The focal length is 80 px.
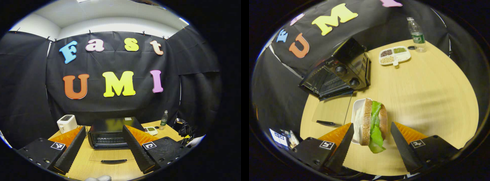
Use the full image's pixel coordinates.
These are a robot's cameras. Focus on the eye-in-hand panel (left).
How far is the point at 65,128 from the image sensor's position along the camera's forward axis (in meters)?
0.437

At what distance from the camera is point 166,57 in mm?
821

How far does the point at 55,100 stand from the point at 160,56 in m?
1.370

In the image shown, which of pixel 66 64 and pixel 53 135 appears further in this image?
pixel 66 64

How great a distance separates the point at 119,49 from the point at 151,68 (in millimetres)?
425

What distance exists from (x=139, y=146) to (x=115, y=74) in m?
0.761

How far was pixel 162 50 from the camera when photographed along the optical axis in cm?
82.6

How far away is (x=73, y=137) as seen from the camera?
0.268 ft

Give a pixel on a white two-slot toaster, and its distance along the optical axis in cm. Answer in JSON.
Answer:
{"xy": [67, 123], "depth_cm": 44.9}

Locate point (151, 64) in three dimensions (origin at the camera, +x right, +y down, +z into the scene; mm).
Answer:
(360, -327, 818)

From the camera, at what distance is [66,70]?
2.272ft

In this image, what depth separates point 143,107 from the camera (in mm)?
806

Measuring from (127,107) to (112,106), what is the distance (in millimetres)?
149

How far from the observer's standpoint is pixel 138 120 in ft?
2.650

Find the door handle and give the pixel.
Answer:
[113,161]

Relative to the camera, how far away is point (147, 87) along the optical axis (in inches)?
31.67

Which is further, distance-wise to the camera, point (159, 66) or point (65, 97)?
point (159, 66)

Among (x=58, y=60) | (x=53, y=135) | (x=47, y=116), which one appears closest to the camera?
(x=53, y=135)

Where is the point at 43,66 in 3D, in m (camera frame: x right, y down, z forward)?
(-0.808, -0.313, 0.523)

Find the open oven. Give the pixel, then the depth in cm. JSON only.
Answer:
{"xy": [111, 133], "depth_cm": 35.8}
